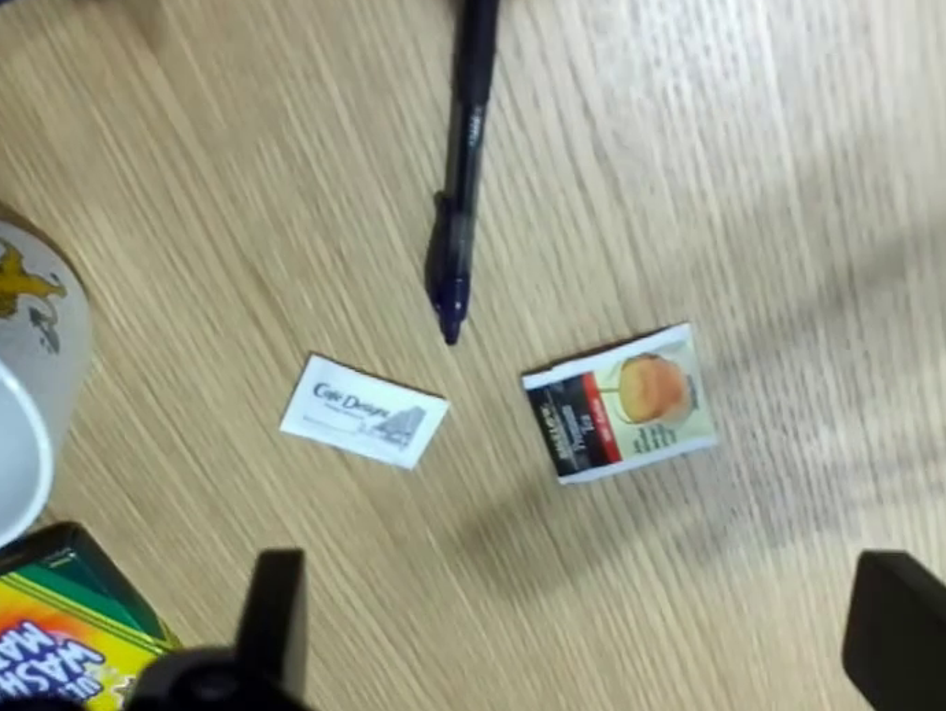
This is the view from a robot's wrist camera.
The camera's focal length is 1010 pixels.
To drag a cursor across this photo from the white card seen at (362, 411) to the tea sachet seen at (620, 406), which way would you move the mouse, right or left? right
Seen from the camera, is the motion right or left when the hand shifts sideways from where the white card seen at (362, 411) is to where the tea sachet seen at (620, 406) is? right
